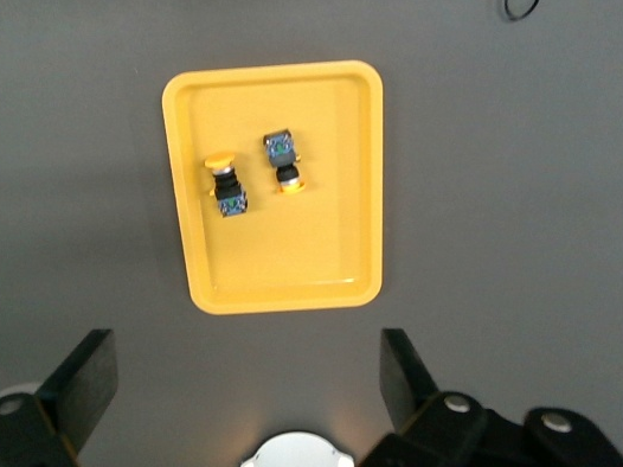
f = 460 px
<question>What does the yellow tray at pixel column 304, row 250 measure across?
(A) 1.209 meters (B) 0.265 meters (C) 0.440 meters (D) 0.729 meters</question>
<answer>(B) 0.265 meters</answer>
